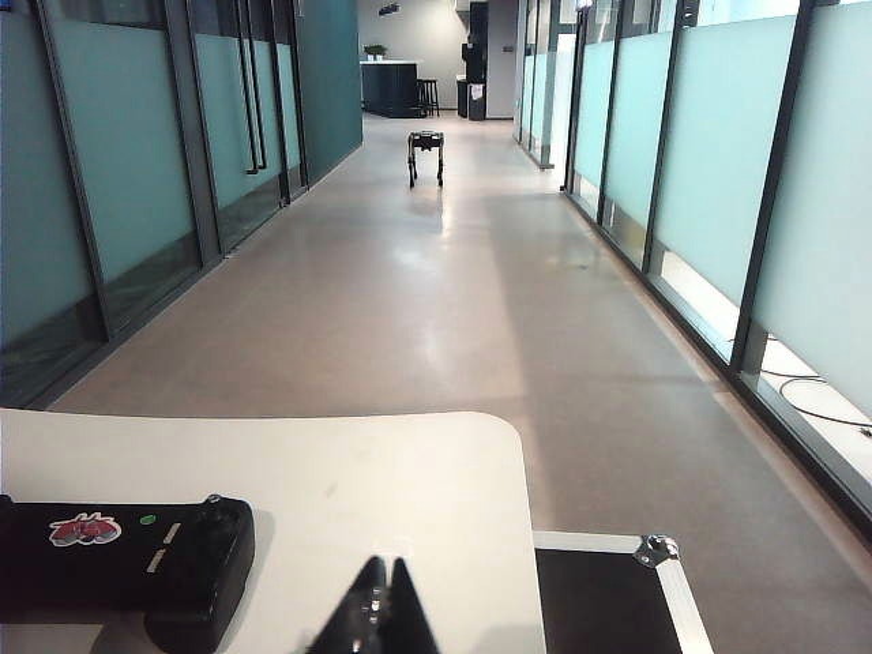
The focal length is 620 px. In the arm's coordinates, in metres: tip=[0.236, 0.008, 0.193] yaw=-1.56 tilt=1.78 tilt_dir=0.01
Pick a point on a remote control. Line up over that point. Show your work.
Remote control: at (79, 564)
Where the gripper would land: below the picture
Error right in the picture ~ -0.221 m
Error up in the picture ~ 0.229 m
Picture right, in the arm's axes = (cos(yaw), sin(yaw)) = (cos(-1.56), sin(-1.56)) = (0.011, -1.000)
Picture up, in the arm's axes = (-sin(yaw), cos(yaw)) = (1.000, 0.011)
Move = error right * picture right + error up * picture up = -0.221 * (0.011, -1.000) + 0.229 * (1.000, 0.011) = (0.227, 0.224) m
New position = tip + move = (0.236, 0.008) + (0.227, 0.224) = (0.463, 0.232) m
Distance to move = sqrt(0.227**2 + 0.224**2) = 0.319 m
Lined up before the move (within 0.02 m)? 0.319 >= 0.02, so no
